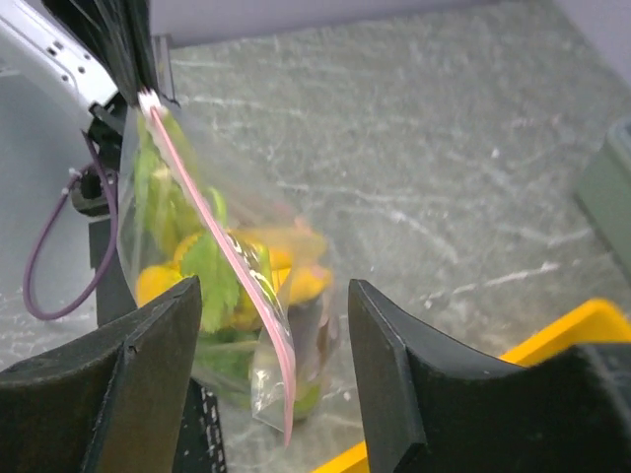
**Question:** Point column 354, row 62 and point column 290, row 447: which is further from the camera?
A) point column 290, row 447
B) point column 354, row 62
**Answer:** B

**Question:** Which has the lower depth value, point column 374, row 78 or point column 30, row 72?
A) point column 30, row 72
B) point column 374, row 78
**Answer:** A

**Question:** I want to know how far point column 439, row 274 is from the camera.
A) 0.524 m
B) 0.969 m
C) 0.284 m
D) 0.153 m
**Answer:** A

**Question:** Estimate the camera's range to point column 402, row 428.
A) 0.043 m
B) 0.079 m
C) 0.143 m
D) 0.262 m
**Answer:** B

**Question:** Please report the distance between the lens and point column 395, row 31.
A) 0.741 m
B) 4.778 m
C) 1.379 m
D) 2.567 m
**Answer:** A

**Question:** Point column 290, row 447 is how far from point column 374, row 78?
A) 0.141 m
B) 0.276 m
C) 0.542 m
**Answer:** C

